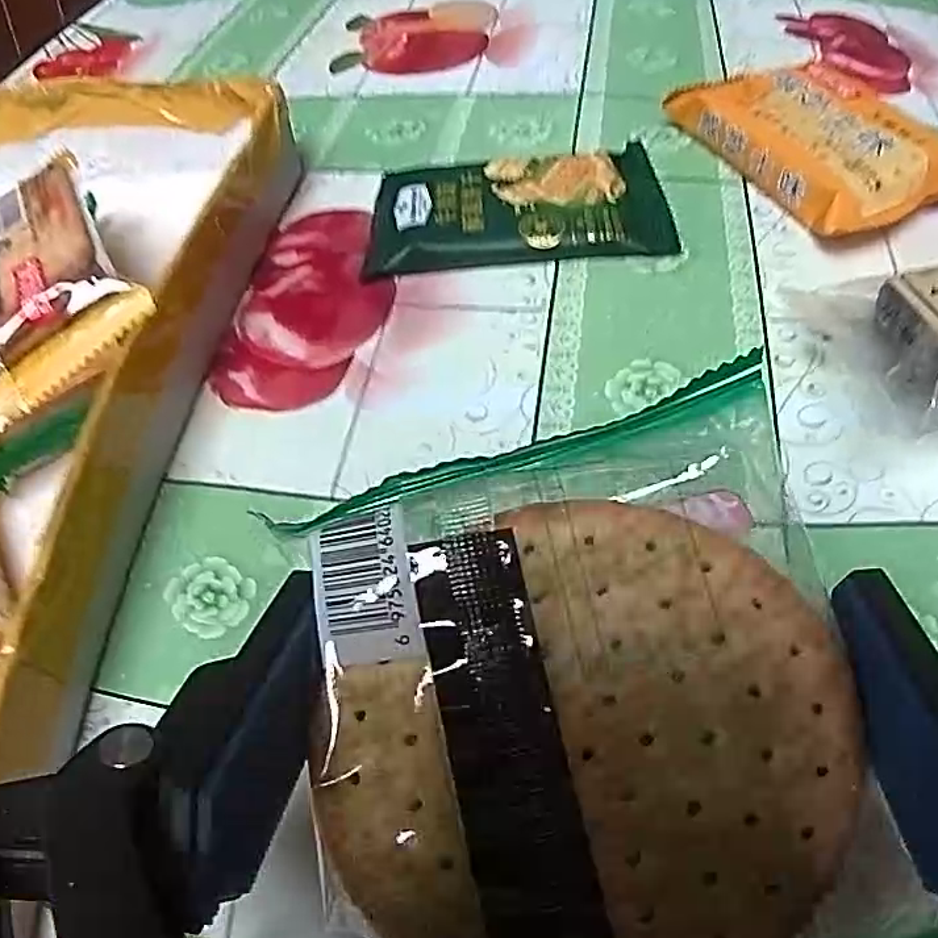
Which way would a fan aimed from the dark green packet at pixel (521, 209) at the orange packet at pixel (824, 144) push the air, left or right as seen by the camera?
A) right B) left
A
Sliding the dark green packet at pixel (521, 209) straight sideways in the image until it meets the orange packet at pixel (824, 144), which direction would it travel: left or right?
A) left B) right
B
